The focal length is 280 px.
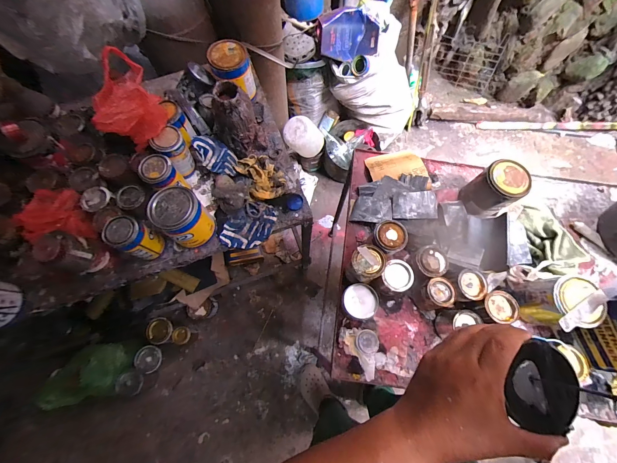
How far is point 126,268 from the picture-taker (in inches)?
28.19

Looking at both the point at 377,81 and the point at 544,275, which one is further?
the point at 377,81

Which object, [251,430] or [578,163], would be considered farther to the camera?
[578,163]

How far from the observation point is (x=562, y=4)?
4.519ft

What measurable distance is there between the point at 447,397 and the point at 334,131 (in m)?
1.43

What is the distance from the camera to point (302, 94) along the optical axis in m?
1.35

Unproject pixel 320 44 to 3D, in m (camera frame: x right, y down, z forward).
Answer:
(0.049, -0.755, 1.120)

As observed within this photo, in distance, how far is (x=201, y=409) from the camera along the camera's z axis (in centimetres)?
125.0

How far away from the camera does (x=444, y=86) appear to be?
1.80 metres

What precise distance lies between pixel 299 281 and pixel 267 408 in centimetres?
57.5

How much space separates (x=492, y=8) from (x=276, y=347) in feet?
6.94

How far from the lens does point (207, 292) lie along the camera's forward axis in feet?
4.03

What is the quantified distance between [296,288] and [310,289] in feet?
0.23

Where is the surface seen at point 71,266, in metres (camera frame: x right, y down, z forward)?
(-0.522, 0.078, 0.611)

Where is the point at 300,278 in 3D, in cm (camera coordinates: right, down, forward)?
(-3.9, 23.9, 139.5)

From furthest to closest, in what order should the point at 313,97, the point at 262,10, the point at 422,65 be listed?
the point at 422,65
the point at 313,97
the point at 262,10

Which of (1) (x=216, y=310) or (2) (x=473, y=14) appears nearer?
(1) (x=216, y=310)

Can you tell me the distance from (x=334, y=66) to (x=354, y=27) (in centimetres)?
15.7

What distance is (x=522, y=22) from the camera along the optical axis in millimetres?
1491

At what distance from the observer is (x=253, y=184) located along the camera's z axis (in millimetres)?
714

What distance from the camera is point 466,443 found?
248mm

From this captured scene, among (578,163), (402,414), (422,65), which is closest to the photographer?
(402,414)

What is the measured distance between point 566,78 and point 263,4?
1818mm
